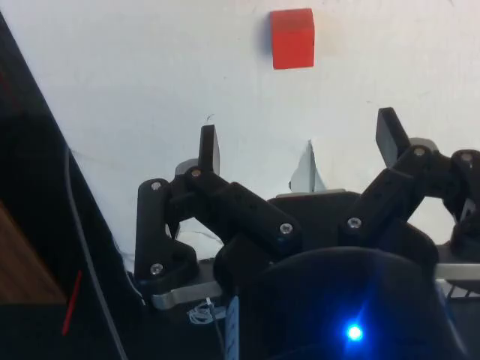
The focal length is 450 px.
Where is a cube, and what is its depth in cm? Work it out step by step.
Pixel: (292, 39)
Edge pixels: (271, 40), (314, 37)
Size in pixels = √((314 - 271)² + (40 - 37)²) = 43 px
True size ≈ 4.8 cm
Depth = focal length · true size / size in pixels = 450 · 4.8 / 43 = 50.2 cm
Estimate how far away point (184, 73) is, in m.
0.617
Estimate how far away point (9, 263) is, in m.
1.100
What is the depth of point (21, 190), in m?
1.423
